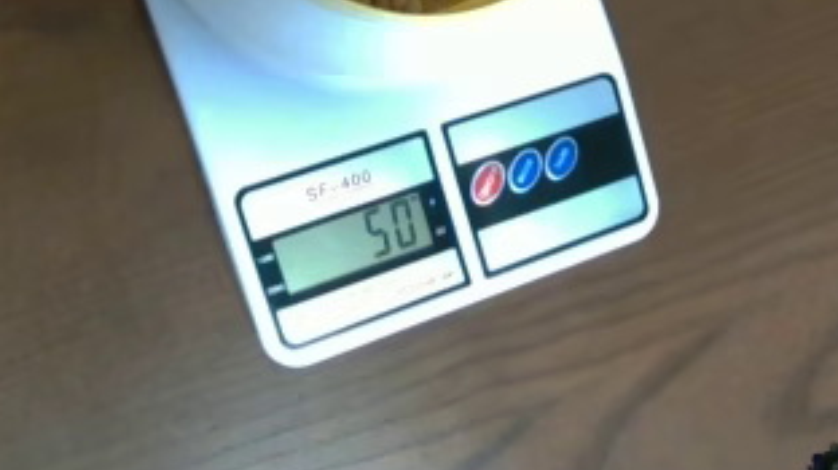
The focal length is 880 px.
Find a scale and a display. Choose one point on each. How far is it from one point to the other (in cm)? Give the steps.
Scale: pixel (423, 157), depth ≈ 29.4 cm
Display: pixel (380, 232), depth ≈ 29.2 cm
Offset across the image ≈ 2.9 cm
Depth offset = 29.4 − 29.2 = 0.2 cm
Straight-line distance = √(offset across the image² + depth offset²) = √(2.9² + 0.2²) = 2.9 cm
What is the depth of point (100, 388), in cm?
28.6
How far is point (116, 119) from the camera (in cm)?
29.3
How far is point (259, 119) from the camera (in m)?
0.279
